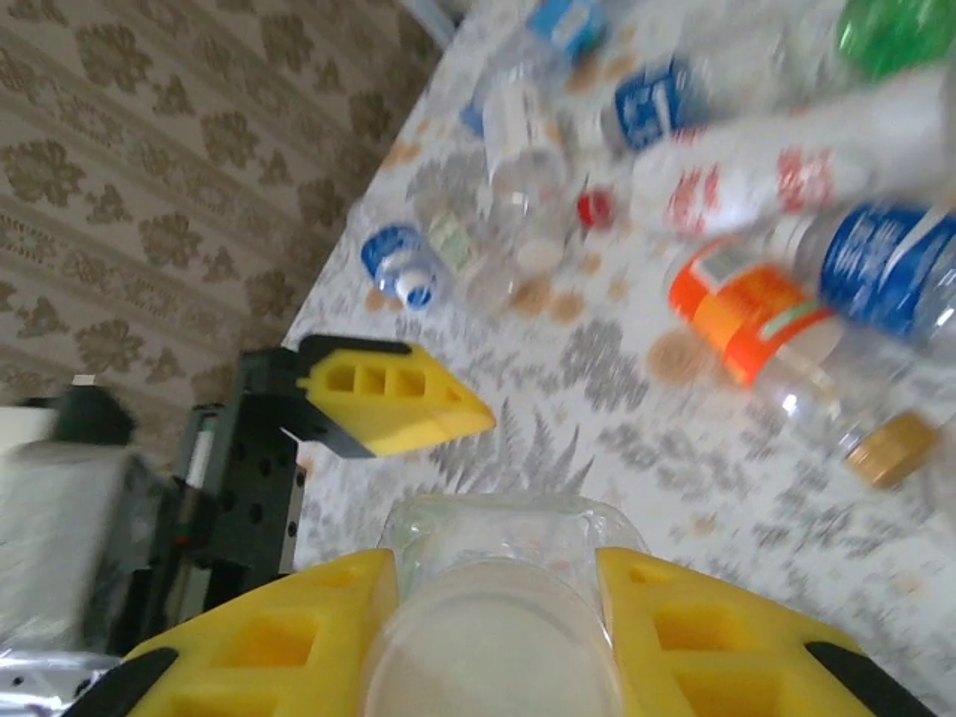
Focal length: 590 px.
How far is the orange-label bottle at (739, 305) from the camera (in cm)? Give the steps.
True size ≈ 5.3 cm
Endpoints: (704, 337), (779, 270)
Size in pixels = √((779 − 704)² + (337 − 270)²) = 101 px
Depth = focal length × true size ÷ size in pixels = 590 × 5.3 ÷ 101 = 31.0 cm
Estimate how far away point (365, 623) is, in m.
0.075
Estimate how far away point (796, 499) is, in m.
0.312
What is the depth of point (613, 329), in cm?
43.1
